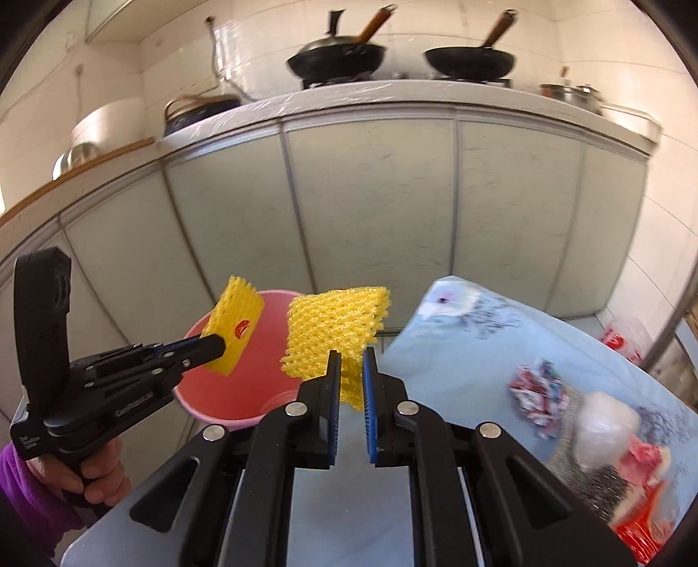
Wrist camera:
Question: Order the spot at pixel 239,217 and the spot at pixel 511,112 by distance to the camera: which is closest?
Answer: spot at pixel 511,112

Question: Depth to the spot at pixel 427,370, please. [cm] Round it. Digits only.
Answer: 26

Question: Depth of the spot at pixel 256,280 from the viewer (cm)? Round it. Digits only.
Answer: 79

Question: From where this photo was taken, how far away is the spot at pixel 471,178 (cm)? Round it. Digits only.
Answer: 56

Question: Work out how far the spot at pixel 358,319 is from the camera's viewpoint. [cm] Round it. Digits only.
Answer: 13

Question: Please report the distance between the lens and the spot at pixel 185,192. [cm] Round it. Digits only.
Answer: 62

Question: Now find how far the spot at pixel 185,192 is from the spot at pixel 427,370. [cm] Round it. Digits only.
Answer: 74

